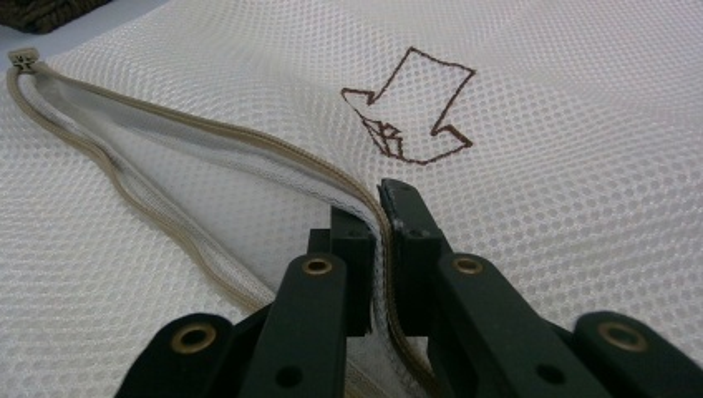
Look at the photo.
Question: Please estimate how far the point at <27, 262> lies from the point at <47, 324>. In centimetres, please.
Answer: 2.5 centimetres

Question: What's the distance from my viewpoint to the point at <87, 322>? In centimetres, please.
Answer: 9.3 centimetres

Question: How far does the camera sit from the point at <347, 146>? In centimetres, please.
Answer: 12.9 centimetres

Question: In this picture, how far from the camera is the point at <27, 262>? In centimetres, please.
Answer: 10.5 centimetres

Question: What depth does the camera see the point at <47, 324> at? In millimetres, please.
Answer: 92 millimetres

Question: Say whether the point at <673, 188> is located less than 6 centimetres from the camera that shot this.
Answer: No

